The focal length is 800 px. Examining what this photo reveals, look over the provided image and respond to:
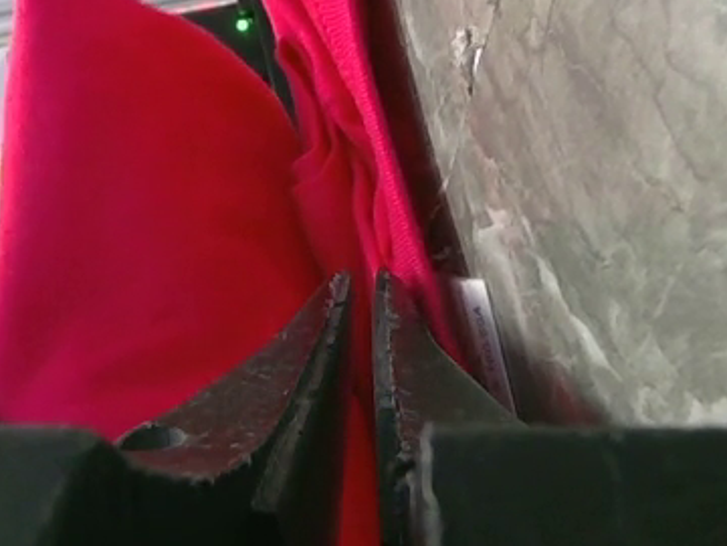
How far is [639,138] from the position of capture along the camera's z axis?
2.65 inches

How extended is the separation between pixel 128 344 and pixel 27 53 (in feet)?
0.246

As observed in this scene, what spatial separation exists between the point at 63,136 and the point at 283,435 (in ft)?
0.432

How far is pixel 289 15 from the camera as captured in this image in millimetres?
182

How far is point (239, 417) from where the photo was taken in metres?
0.083

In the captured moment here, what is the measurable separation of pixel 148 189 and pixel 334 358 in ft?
0.295

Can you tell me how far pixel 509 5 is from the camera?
3.50 inches

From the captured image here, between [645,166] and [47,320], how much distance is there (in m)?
0.144

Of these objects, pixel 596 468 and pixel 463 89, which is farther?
pixel 463 89

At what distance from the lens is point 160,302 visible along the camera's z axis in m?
0.181

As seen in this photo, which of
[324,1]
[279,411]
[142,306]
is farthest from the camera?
[142,306]

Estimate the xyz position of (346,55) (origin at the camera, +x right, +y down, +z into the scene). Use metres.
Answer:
(-0.003, -0.043, 0.155)

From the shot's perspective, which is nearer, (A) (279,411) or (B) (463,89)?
(A) (279,411)

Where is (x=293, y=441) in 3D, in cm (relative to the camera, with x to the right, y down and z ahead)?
(-0.7, 1.7, 8.3)

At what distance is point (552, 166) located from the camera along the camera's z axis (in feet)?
0.291

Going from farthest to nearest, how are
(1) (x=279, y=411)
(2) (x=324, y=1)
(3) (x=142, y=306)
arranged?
(3) (x=142, y=306) > (2) (x=324, y=1) > (1) (x=279, y=411)

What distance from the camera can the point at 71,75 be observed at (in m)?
0.190

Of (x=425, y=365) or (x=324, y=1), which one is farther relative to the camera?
(x=324, y=1)

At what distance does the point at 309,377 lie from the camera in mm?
98

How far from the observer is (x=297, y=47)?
19.6cm

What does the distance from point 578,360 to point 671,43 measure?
0.048 m

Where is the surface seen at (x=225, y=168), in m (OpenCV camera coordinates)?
(-0.034, -0.026, 0.196)

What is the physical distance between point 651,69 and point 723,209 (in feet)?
0.043
